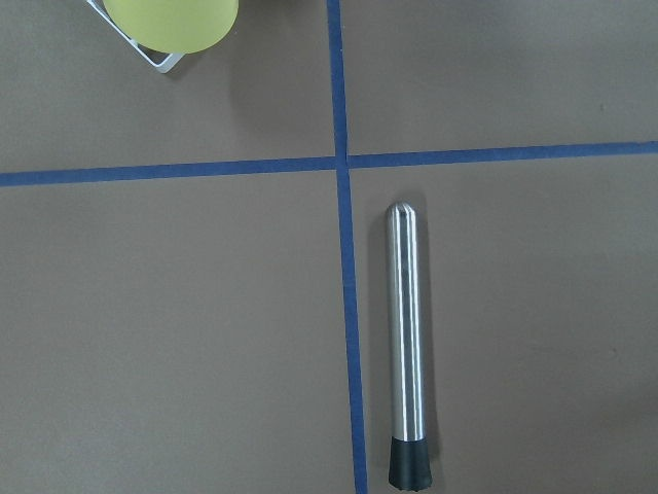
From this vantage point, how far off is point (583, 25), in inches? Roughly 14.6 in.
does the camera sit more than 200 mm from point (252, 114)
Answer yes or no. Yes.
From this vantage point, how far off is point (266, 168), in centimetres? Roughly 36.1 cm.
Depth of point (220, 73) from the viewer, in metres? Roughly 0.357 m.
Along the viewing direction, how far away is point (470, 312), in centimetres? Roughly 37.2 cm.
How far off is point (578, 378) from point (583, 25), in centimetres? Roughly 27.6 cm.
